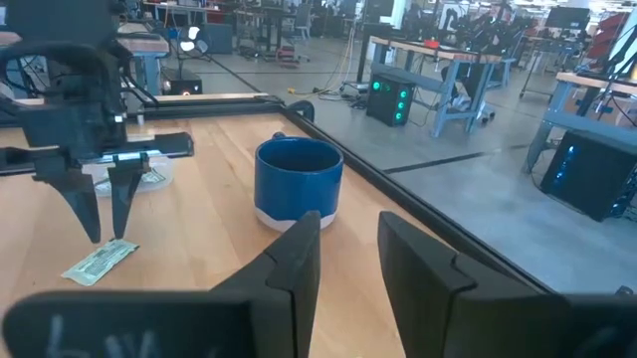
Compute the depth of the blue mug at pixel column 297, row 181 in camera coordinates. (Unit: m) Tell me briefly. Maybe 0.33 m.
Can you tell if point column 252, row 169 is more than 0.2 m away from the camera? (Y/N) Y
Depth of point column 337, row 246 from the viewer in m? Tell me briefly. 0.36 m, roughly.
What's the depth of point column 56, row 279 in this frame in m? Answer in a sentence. Its depth is about 0.28 m.
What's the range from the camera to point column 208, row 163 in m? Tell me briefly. Depth: 0.51 m.
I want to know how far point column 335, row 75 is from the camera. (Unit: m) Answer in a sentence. Point column 335, row 75 sits about 4.57 m away.
